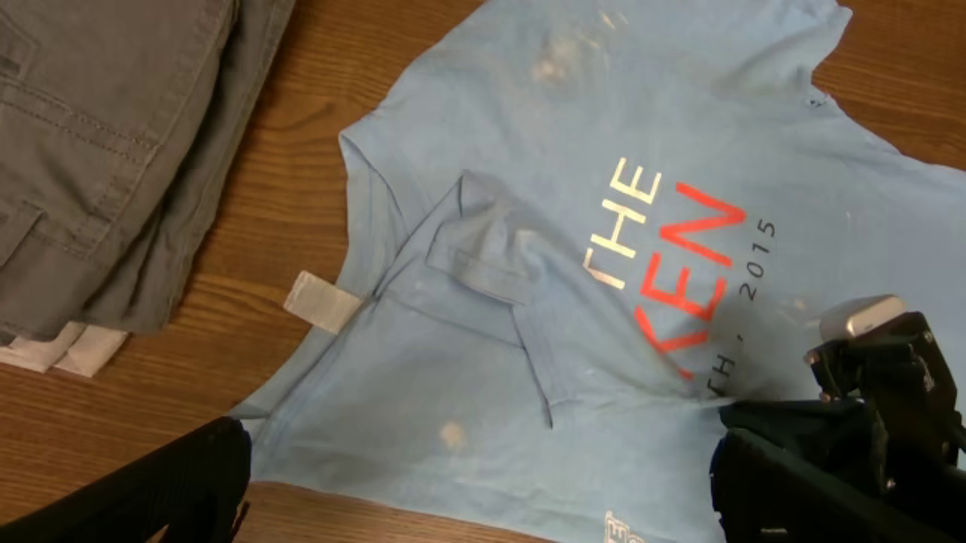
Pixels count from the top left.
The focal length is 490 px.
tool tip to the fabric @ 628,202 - 27.1 centimetres
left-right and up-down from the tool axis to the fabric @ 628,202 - 9.8 centimetres to the right, then 3.2 centimetres down
